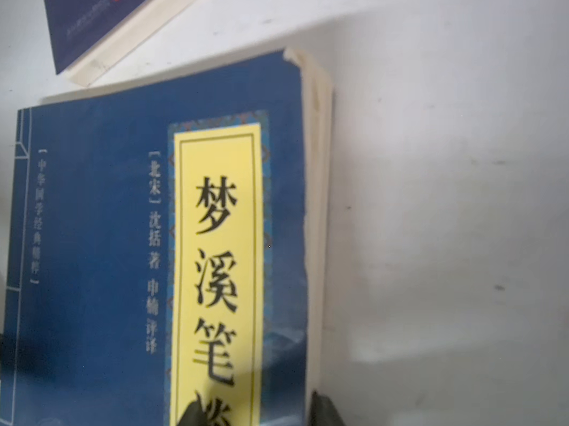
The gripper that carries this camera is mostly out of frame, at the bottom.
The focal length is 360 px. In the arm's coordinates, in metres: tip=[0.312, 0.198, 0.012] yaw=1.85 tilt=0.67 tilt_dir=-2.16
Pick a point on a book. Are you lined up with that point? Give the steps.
Book: pixel (168, 230)
Spot straight below the gripper: (250, 418)
Gap right in the image ≈ -0.023 m
Gap up in the image ≈ 0.046 m
Image right, in the arm's axes = (cos(yaw), sin(yaw)) = (cos(1.85), sin(1.85)) = (-0.276, 0.961)
Image up, in the arm's axes = (-sin(yaw), cos(yaw)) = (-0.961, -0.276)
Move = gap right × image right + gap up × image up = -0.023 × (-0.276, 0.961) + 0.046 × (-0.961, -0.276) = (-0.038, -0.035) m
Goal = tip + move = (0.312, 0.198) + (-0.038, -0.035) = (0.274, 0.163) m
Distance to move = √((-0.038)² + (-0.035)²) = 0.052 m
Lined up (within 0.02 m)? 0.052 ≥ 0.02, so no
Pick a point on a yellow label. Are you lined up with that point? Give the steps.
Yellow label: pixel (218, 156)
Spot straight below the gripper: (250, 418)
Gap right in the image ≈ -0.007 m
Gap up in the image ≈ 0.064 m
Image right, in the arm's axes = (cos(yaw), sin(yaw)) = (cos(1.85), sin(1.85)) = (-0.276, 0.961)
Image up, in the arm's axes = (-sin(yaw), cos(yaw)) = (-0.961, -0.276)
Move = gap right × image right + gap up × image up = -0.007 × (-0.276, 0.961) + 0.064 × (-0.961, -0.276) = (-0.060, -0.024) m
Goal = tip + move = (0.312, 0.198) + (-0.060, -0.024) = (0.252, 0.174) m
Distance to move = √((-0.060)² + (-0.024)²) = 0.065 m
Lined up (within 0.02 m)? 0.065 ≥ 0.02, so no
